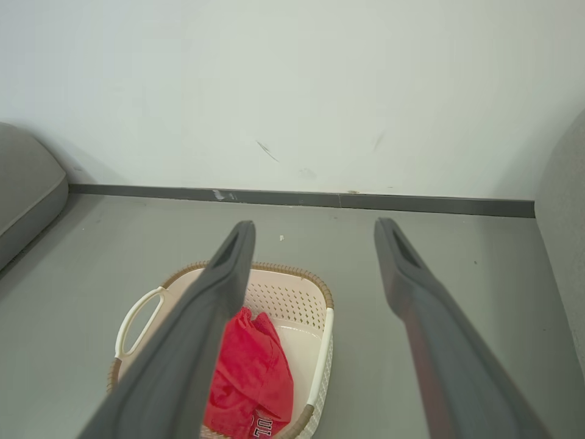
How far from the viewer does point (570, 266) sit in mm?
340

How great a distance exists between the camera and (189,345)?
6.4cm

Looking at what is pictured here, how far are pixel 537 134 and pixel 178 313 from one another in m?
0.590

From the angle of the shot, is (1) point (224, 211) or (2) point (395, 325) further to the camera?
(1) point (224, 211)

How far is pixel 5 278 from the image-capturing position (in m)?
0.808

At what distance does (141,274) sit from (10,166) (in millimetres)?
497

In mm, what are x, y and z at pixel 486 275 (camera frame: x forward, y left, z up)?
(523, -347, -101)

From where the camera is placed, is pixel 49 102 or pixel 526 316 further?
pixel 49 102

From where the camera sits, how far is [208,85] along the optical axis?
58.4 cm

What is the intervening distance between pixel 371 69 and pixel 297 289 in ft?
1.194

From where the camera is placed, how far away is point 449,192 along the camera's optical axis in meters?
0.598

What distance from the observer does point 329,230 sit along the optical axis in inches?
26.79

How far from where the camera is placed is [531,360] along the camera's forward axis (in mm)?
416

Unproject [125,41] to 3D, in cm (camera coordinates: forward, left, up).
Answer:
(56.6, 32.2, 34.3)

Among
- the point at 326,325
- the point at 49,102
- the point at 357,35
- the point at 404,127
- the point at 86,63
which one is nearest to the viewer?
the point at 326,325

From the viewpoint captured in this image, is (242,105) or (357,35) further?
(242,105)

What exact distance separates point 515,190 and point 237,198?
62.7 cm

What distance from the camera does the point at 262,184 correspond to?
750mm

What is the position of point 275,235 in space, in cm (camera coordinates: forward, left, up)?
(71.0, 4.0, -3.7)

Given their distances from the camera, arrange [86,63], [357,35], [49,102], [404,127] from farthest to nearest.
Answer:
[49,102]
[86,63]
[404,127]
[357,35]

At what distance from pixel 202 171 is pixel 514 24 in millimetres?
678

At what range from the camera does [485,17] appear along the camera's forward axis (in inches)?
14.55

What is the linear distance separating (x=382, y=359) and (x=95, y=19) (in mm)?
794
